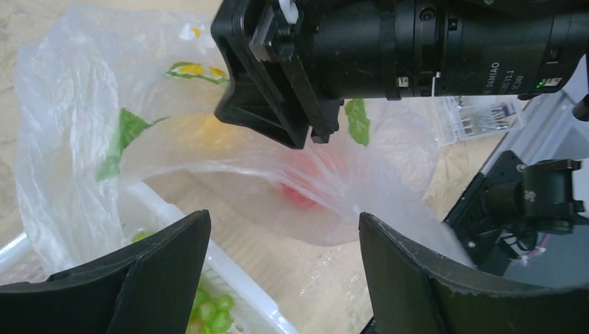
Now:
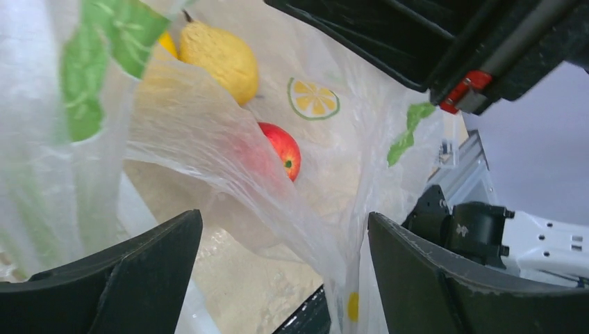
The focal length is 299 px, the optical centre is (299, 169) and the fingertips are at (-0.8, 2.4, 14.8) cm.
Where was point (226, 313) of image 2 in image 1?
[316, 317]
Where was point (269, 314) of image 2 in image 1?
[355, 313]
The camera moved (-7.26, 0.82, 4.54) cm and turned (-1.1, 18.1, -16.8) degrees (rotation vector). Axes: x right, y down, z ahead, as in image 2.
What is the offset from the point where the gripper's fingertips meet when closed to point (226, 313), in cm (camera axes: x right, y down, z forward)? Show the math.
Same point in image 1: (316, 317)
Lens distortion: small
With the camera's turn undone = (316, 317) rotated by (1.1, -18.1, 16.8) degrees = (176, 302)
Shift in x = 176 − 226 = -50 px
Pixels from centre = 176 − 299 = -123 px
Depth = (focal length × move right − pixels from centre × move ahead) / shift = (299 × (-7.26) − (-123) × 4.54) / (-50) = (-2170.74 − (-558.42)) / (-50) = -1612.32 / (-50) = 32.2 cm
Right of the camera = (x − centre x) × depth / focal length = (226 − 299) × 32.2 / 299 = -7.9 cm
Down from the camera = (y − centre y) × depth / focal length = (313 − 169) × 32.2 / 299 = 15.5 cm
From the fingertips = (right, down, depth) − fingertips = (-7.9, 15.5, 32.2) − (-0.8, 2.4, 14.8) = (-7.1, 13.1, 17.4) cm
Is that point where the fingertips would close? no
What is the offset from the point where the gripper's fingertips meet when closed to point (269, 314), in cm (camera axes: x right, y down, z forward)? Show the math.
Same point in image 1: (355, 313)
Lens distortion: small
With the camera's turn undone = (355, 313) rotated by (1.1, -18.1, 16.8) degrees = (217, 304)
Shift in x = 217 − 269 = -52 px
Pixels from centre = 217 − 299 = -82 px
Depth = (focal length × move right − pixels from centre × move ahead) / shift = (299 × (-7.26) − (-82) × 4.54) / (-52) = (-2170.74 − (-372.28)) / (-52) = -1798.46 / (-52) = 34.6 cm
Right of the camera = (x − centre x) × depth / focal length = (269 − 299) × 34.6 / 299 = -3.5 cm
Down from the camera = (y − centre y) × depth / focal length = (314 − 169) × 34.6 / 299 = 16.8 cm
From the fingertips = (right, down, depth) − fingertips = (-3.5, 16.8, 34.6) − (-0.8, 2.4, 14.8) = (-2.7, 14.4, 19.8) cm
Is that point where the fingertips would close? no
